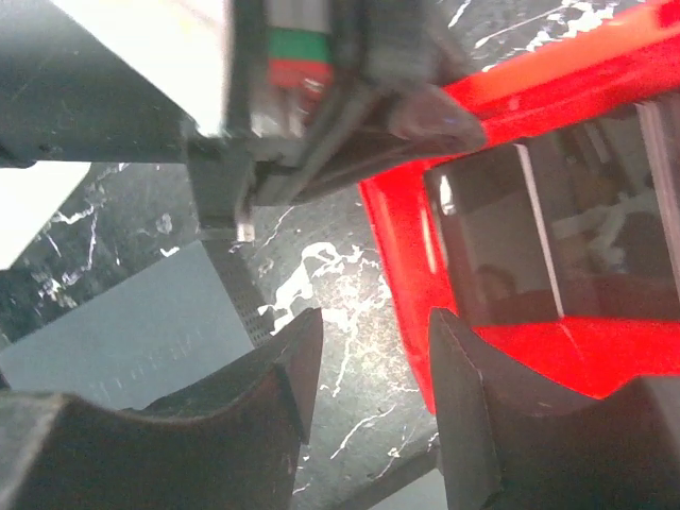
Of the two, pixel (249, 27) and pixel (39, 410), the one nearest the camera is pixel (39, 410).
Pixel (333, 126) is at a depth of 0.078 m.
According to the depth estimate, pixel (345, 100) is 0.068 m from the camera.
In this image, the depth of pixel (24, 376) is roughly 0.296 m.
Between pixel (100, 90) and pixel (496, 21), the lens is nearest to pixel (100, 90).
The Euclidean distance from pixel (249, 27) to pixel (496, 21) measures 0.226 m.
